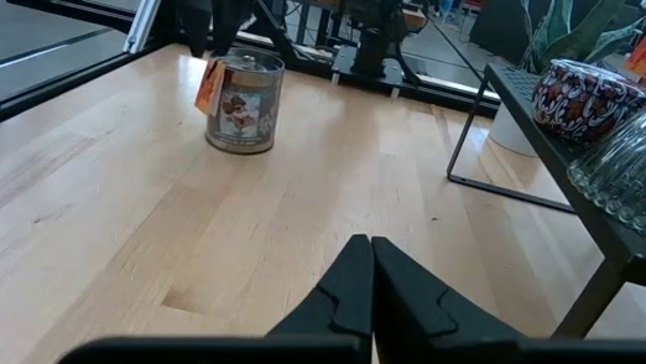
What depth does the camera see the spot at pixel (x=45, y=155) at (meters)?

Its depth is about 0.352 m.

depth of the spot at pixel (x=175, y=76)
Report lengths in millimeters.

I'd say 559 mm.

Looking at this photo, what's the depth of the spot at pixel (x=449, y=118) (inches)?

About 25.8 in from the camera.

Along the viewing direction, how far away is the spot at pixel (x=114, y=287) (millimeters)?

The spot at pixel (x=114, y=287) sits about 253 mm away.

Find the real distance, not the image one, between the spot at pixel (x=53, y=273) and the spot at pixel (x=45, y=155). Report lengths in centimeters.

Looks like 14.6 cm.

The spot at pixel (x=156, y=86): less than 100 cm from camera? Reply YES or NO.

YES

